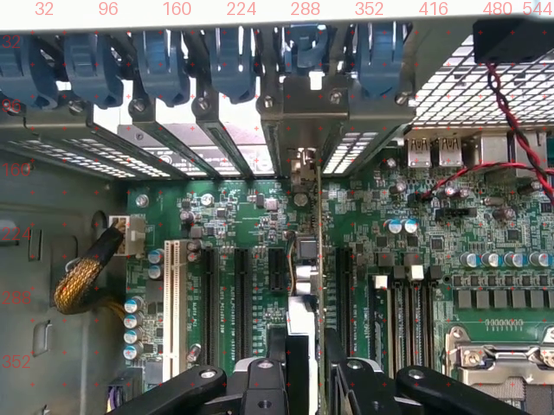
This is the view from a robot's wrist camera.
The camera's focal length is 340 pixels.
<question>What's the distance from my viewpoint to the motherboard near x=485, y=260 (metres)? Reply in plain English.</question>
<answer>About 0.202 metres.</answer>
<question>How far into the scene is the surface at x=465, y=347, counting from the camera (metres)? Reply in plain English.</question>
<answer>About 0.199 metres from the camera.</answer>
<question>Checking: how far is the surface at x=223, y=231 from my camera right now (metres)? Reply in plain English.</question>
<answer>About 0.213 metres from the camera.</answer>
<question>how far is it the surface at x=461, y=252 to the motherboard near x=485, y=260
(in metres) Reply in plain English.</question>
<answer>Just about 0.014 metres.</answer>
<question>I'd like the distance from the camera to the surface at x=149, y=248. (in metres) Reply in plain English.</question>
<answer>Depth: 0.214 metres.</answer>
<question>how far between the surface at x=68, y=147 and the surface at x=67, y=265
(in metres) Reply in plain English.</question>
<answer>Around 0.068 metres, point to point.</answer>
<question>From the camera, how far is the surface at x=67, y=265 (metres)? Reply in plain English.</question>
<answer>About 0.169 metres from the camera.</answer>
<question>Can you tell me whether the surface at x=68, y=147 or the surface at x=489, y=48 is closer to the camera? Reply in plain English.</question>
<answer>The surface at x=489, y=48 is nearer the lens.</answer>
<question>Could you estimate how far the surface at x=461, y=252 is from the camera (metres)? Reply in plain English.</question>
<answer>Close to 0.206 metres.</answer>
